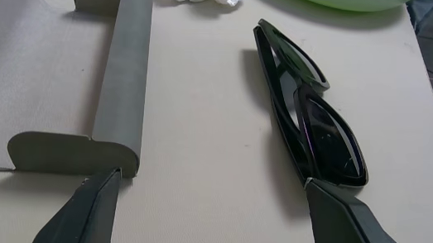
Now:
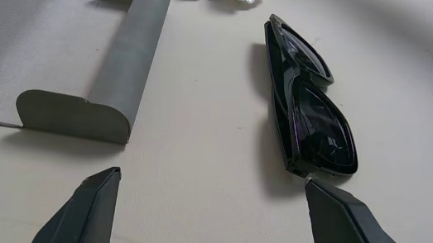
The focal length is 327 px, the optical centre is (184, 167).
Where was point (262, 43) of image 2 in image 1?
[252, 49]
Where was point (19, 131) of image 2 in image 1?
[12, 175]
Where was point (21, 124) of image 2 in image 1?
[13, 167]
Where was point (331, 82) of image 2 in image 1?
[327, 87]
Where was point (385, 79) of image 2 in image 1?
[374, 78]
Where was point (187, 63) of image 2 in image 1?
[180, 77]
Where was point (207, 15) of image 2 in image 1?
[190, 21]
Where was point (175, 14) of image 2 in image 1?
[158, 23]
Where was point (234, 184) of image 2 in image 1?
[251, 209]
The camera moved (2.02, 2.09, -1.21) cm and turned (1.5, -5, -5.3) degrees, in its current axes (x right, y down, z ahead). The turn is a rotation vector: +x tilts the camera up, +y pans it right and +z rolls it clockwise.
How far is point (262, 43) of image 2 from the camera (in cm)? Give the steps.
Same point in image 1: (252, 49)
Lens distortion: small
Corrected for the turn = (252, 49) rotated by (-1.5, 5, 5.3) degrees = (292, 64)
Disparity in x = 292 - 262 = 30 px
Pixels from centre = 292 - 184 = 108 px
Depth = (focal length × move right - pixels from centre × move ahead) / disparity = (327 × 2.02 - 108 × (-1.21)) / 30 = (660.54 - (-130.68)) / 30 = 791.22 / 30 = 26.4 cm
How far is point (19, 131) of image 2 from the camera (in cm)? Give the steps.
Same point in image 1: (12, 175)
Lens distortion: small
Corrected for the turn = (12, 175) rotated by (-1.5, 5, 5.3) degrees = (46, 169)
Disparity in y = 169 - 131 = 38 px
Pixels from centre = 169 - 167 = 2 px
Depth = (focal length × move down - pixels from centre × move ahead) / disparity = (327 × 2.09 - 2 × (-1.21)) / 38 = (683.43 - (-2.42)) / 38 = 685.85 / 38 = 18.0 cm
